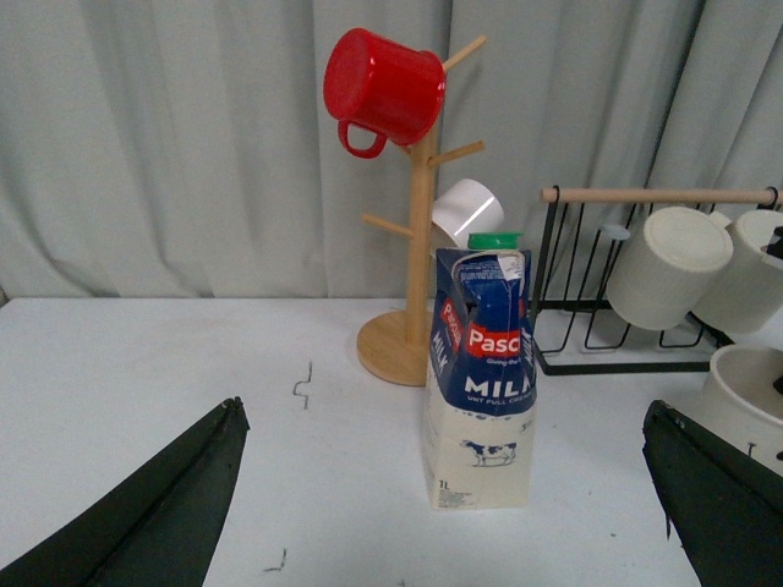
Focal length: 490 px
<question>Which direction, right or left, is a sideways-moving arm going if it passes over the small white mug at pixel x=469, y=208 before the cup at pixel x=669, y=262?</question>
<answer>right</answer>
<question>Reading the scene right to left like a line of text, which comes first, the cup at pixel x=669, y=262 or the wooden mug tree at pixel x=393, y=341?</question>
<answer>the cup</answer>
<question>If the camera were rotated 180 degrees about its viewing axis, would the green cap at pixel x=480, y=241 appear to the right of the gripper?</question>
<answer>no</answer>
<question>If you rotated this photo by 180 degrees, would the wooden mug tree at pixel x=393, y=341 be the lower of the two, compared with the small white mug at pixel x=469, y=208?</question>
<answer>no</answer>
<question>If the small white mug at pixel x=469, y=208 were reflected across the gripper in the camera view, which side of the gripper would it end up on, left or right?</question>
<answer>left</answer>
